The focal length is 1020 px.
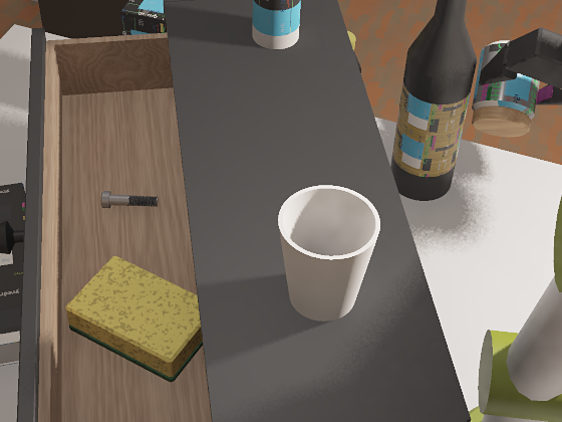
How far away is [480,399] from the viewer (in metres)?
0.898

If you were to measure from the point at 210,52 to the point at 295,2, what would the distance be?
0.090 meters

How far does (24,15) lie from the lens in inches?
108.12

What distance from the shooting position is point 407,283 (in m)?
0.748

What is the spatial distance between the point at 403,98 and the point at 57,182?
17.09 inches

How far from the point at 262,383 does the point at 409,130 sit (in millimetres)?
548

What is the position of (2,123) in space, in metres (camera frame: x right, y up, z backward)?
(-0.357, 0.113, -1.307)

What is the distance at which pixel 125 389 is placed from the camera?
786mm

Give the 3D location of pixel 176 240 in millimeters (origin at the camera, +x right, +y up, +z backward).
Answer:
(-92, -26, -895)

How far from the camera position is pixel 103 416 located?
769mm

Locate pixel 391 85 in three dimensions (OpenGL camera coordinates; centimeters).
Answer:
(27.9, 31.5, -258.3)

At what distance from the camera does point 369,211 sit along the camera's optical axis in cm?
69.3

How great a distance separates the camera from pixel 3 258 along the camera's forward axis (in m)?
1.101

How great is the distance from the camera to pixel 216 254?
29.99 inches

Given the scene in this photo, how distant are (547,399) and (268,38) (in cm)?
39.7

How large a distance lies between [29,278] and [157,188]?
0.207 meters

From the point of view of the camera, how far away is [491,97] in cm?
115.2
